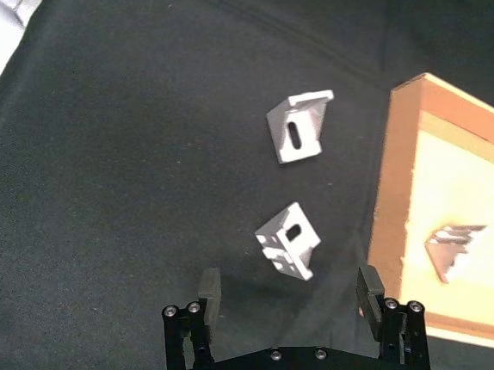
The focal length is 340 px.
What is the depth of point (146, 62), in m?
0.229
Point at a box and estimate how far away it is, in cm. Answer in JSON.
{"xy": [460, 165], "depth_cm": 33.9}
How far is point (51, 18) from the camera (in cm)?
21.1
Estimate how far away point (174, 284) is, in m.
0.214
